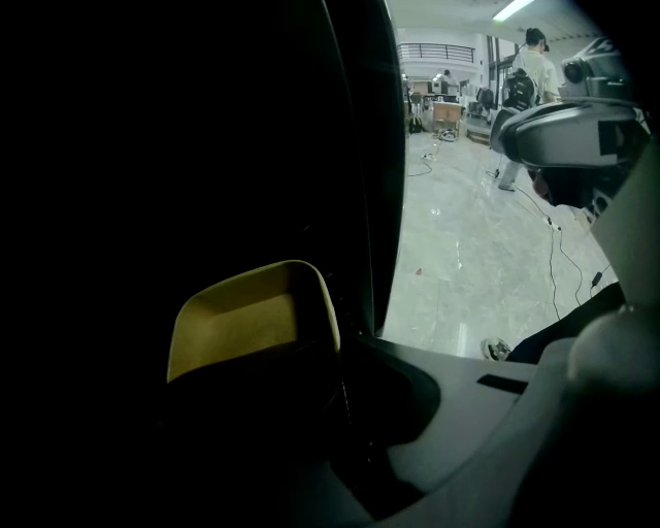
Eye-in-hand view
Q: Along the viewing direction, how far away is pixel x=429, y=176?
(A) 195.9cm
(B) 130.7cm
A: B
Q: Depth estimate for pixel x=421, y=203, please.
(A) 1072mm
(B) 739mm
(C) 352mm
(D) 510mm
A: A
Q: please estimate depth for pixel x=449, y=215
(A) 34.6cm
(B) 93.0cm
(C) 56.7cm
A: B
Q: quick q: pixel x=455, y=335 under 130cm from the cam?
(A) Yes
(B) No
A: A
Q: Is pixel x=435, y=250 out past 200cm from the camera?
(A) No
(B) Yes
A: A
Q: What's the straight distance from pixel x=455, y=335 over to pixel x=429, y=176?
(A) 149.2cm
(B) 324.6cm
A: A
